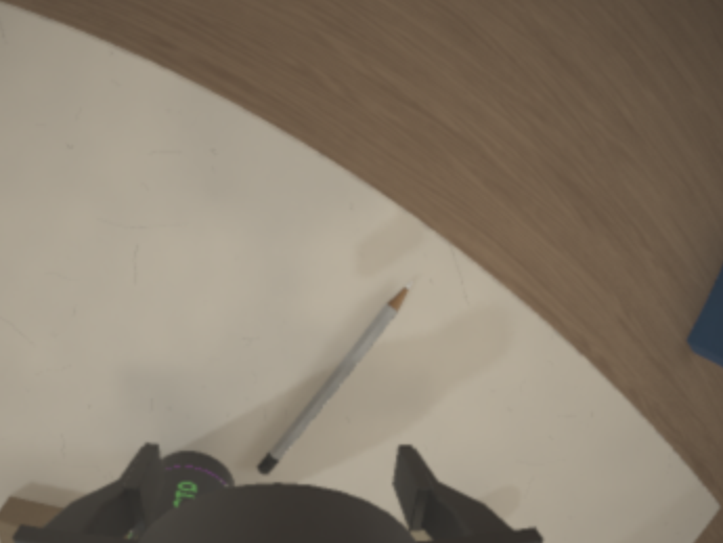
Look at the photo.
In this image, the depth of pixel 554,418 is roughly 25.2cm.
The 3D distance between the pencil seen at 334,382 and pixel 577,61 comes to 110.0cm.
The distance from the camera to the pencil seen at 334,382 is 20.8cm.
